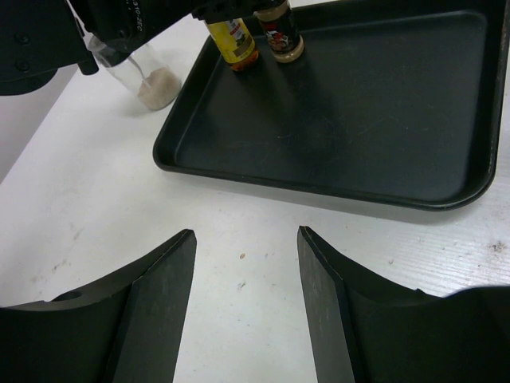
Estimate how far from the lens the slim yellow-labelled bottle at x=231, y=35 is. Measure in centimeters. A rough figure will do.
The camera is 36 centimeters from the slim yellow-labelled bottle at x=231, y=35.

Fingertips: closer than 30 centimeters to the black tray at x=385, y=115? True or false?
true

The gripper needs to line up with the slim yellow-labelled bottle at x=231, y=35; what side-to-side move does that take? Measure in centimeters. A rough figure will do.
Roughly 2 centimeters left.

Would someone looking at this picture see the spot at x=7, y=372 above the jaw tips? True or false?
False.

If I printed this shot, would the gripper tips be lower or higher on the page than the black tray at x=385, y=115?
The gripper tips are lower in the shot.

